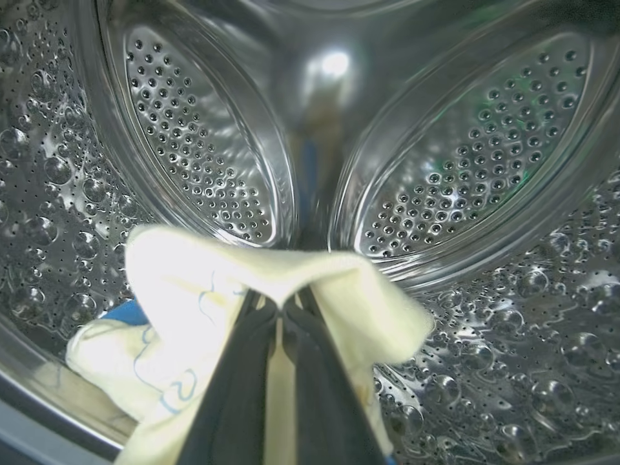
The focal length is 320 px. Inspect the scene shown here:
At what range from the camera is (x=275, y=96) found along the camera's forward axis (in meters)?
0.291

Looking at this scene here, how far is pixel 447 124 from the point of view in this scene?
32.0 cm

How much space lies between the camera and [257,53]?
10.46 inches

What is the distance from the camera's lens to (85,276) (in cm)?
25.4

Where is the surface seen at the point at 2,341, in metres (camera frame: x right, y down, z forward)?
(-0.148, 0.053, 0.136)

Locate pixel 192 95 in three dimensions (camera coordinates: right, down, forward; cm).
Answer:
(-11.8, -13.9, 30.6)

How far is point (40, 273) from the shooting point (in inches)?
8.79

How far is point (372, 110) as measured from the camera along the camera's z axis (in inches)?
12.08

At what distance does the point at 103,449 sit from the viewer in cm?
14.5

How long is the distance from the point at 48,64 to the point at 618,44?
18.54 inches

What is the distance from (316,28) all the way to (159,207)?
0.839 ft

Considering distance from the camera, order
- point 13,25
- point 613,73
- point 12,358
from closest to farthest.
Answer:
point 12,358, point 13,25, point 613,73

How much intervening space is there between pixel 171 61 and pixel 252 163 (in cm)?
12.8

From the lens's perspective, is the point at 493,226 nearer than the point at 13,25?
No

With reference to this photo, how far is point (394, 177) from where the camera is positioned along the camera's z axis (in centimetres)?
35.4

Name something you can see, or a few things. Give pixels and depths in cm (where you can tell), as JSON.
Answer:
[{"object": "cream garment", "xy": [175, 290]}, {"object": "drum", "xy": [479, 130], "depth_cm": 32.1}]

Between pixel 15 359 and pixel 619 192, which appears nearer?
pixel 15 359

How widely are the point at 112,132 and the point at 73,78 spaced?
0.062 metres
